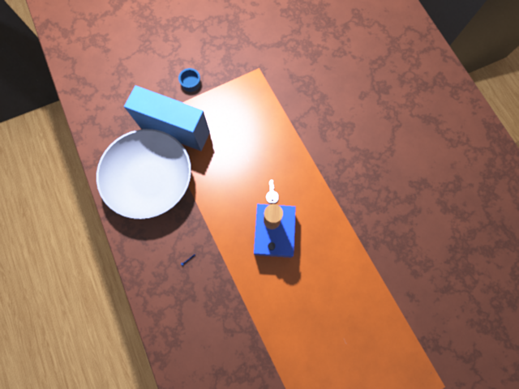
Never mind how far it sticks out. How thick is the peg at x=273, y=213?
1.1 inches.
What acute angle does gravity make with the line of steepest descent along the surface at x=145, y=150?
56 deg.
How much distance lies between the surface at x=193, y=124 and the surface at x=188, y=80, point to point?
6.0 inches.
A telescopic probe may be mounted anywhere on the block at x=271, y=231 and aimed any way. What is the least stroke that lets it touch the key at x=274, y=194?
0.4 inches.
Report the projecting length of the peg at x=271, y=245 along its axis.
0.5 inches.
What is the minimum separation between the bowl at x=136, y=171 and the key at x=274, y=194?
5.2 inches.
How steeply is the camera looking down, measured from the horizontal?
76 deg.
